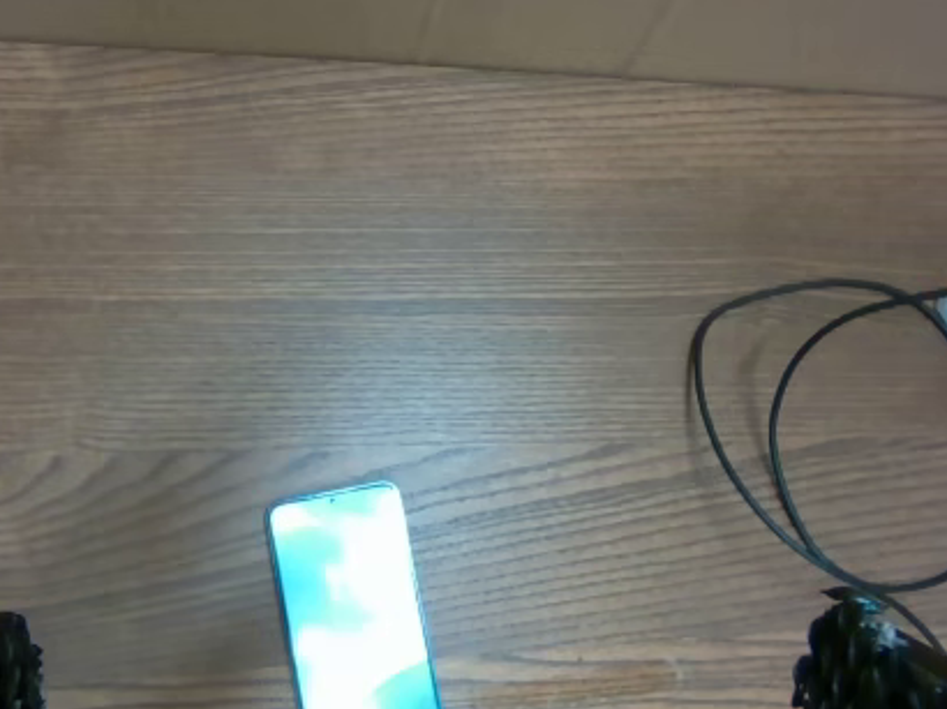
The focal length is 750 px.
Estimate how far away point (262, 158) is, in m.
0.47
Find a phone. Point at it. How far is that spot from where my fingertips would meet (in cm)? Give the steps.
Where the fingertips would meet: pixel (393, 655), depth ≈ 9.5 cm
Phone: pixel (340, 534), depth ≈ 42.2 cm
Forward = object depth - fingertip depth = 42.2 - 9.5 = 32.7 cm
Right of the fingertips ≈ -3.3 cm
Down from the fingertips ≈ 4.8 cm
Distance = √(forward² + right² + down²) = √(32.7² + (-3.3)² + 4.8²) = 33.2 cm
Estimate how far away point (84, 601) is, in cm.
40.2
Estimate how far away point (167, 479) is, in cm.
42.1
